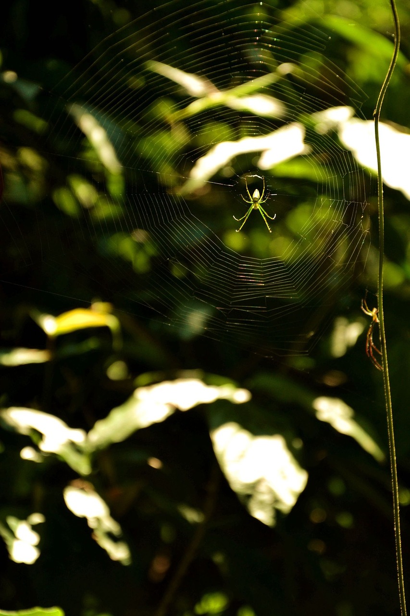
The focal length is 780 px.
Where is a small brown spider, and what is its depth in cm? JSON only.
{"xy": [370, 336], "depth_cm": 30.4}
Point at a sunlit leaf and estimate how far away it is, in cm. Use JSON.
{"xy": [157, 408], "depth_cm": 33.9}
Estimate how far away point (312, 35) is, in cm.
39.4
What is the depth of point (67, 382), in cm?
39.4
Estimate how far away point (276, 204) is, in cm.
43.8
